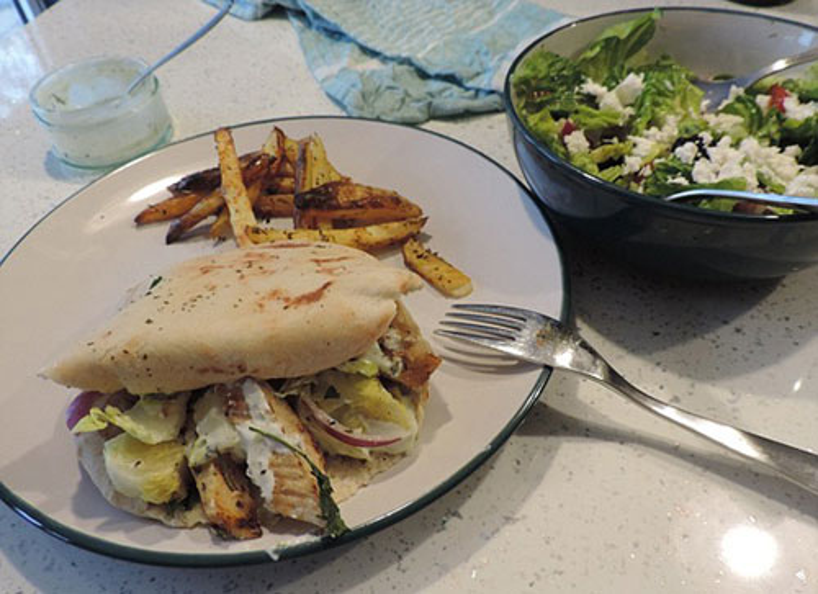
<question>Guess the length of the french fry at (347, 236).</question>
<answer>8.8 centimeters</answer>
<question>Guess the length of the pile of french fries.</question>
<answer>17.0 centimeters</answer>
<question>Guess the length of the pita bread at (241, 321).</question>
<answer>15.4 centimeters</answer>
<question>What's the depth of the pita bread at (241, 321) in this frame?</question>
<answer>37.4 centimeters</answer>
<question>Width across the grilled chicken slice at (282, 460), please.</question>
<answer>2.7 centimeters</answer>
